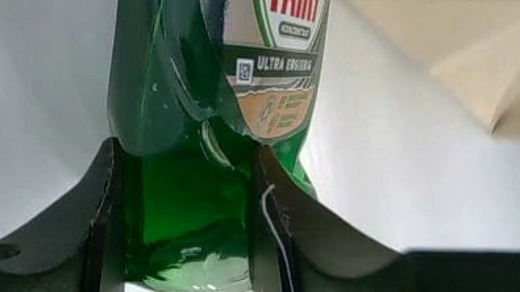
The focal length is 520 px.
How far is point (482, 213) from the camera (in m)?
0.264
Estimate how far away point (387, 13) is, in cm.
20.6
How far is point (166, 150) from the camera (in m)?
0.122
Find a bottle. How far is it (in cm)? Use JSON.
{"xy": [223, 5], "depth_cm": 11.5}
